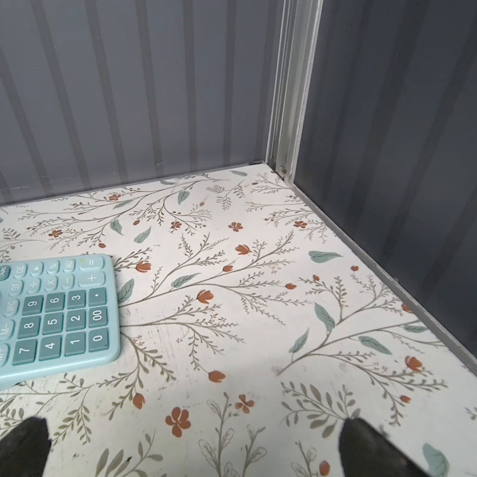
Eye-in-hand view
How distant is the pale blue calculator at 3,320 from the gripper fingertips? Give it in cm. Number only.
20.4
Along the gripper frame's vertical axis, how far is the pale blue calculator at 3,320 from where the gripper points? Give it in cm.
down by 5.7
